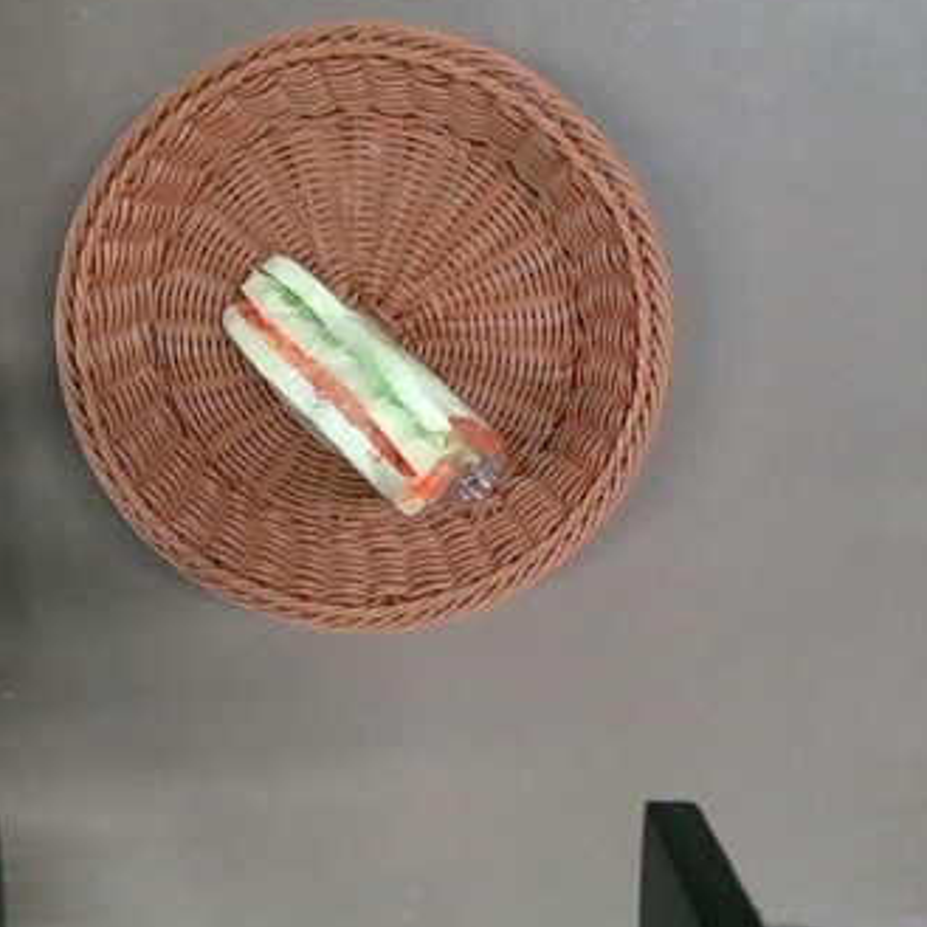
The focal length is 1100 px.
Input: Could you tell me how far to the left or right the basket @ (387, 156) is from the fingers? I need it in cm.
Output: For the basket: 0.3 centimeters to the right.
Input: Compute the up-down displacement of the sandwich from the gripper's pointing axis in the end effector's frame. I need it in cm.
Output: Just 4.1 centimeters up.
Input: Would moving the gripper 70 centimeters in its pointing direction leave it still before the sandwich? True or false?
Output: False
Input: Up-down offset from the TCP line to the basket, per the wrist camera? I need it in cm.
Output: Just 14.1 centimeters up.
